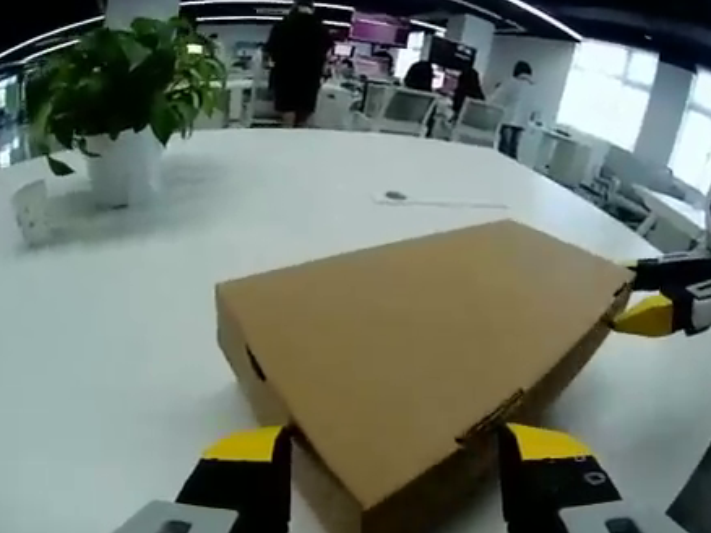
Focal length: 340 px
what depth is the surface at <247, 8> at
(1) 727.9 cm
(2) 483.2 cm
(3) 1096.6 cm
-> 2
Ranking the surface at <265, 134> and the surface at <336, 117> by distance from the camera, which comes out farther?
(1) the surface at <336, 117>
(2) the surface at <265, 134>
-> 1
camera to the surface at <491, 238> distance pls
(1) 14.4 cm
(2) 25.9 cm
-> 2
How far away does the surface at <521, 407> sit from the point where this was shot?
(1) 12.6 cm
(2) 18.4 cm
(3) 27.0 cm
-> 1
